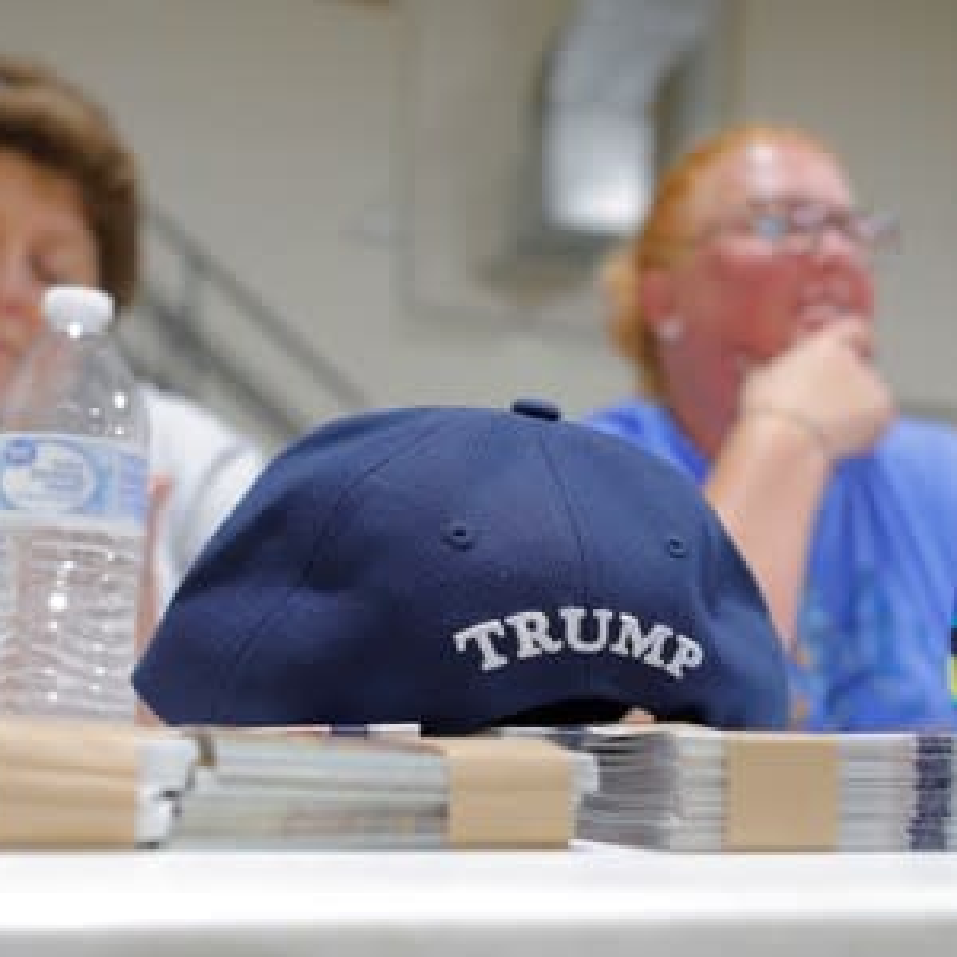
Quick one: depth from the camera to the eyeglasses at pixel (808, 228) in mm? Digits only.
1154
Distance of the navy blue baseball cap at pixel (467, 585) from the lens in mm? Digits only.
621
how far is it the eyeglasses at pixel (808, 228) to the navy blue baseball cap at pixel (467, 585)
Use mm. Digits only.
614
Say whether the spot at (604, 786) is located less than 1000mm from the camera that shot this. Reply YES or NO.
YES
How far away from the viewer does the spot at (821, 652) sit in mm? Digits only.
1041
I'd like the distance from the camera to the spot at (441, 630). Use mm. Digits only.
618
